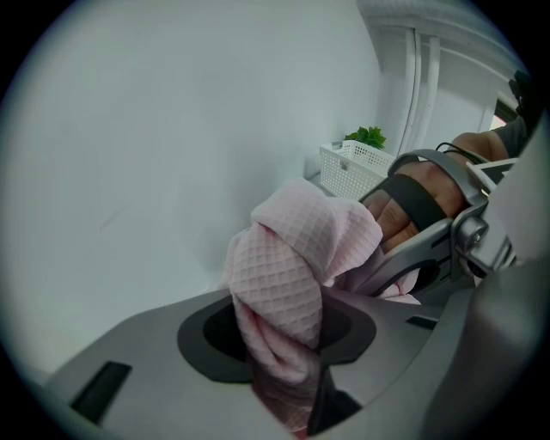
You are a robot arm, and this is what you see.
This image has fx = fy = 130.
please estimate depth for the point at (x=205, y=161)
(Unit: millimetres) 377
what depth is the point at (x=186, y=181) at
(Unit: millimetres) 368
From the camera's point of view, is the point at (x=290, y=270) or the point at (x=239, y=162) farther away? point at (x=239, y=162)
